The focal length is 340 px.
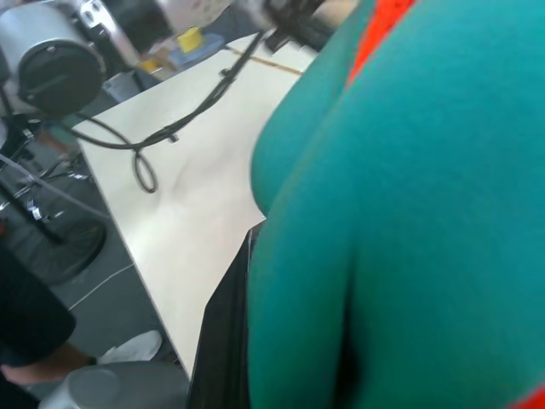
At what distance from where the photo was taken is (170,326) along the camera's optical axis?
0.252 meters

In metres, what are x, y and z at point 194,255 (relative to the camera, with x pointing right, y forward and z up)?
(-0.065, 0.298, -0.045)

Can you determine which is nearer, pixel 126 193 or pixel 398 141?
pixel 398 141

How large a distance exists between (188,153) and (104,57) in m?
0.166

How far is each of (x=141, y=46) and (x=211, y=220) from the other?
0.522 feet

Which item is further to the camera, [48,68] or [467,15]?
[48,68]

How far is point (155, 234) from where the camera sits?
331 millimetres

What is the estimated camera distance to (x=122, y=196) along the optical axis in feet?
1.288

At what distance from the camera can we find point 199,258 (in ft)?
0.961

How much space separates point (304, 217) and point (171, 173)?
1.170 feet

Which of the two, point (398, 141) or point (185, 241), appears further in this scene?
point (185, 241)

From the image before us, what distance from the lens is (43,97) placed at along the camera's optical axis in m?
0.244

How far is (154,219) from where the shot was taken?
13.72 inches

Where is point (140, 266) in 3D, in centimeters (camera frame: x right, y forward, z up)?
(-11.8, 30.8, -5.7)

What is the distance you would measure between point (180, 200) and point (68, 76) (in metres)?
0.154

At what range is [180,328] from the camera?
0.250 m

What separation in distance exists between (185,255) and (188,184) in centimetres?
9.8

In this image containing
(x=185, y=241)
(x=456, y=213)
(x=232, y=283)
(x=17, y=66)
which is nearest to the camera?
(x=456, y=213)

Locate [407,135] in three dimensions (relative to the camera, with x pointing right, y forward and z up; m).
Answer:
(0.022, 0.054, 0.011)

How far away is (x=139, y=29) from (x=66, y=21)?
48mm

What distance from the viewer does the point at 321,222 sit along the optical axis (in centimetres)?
5.9

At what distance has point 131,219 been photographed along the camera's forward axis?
35.9cm

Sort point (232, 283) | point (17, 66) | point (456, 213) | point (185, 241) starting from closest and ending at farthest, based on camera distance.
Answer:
1. point (456, 213)
2. point (232, 283)
3. point (17, 66)
4. point (185, 241)
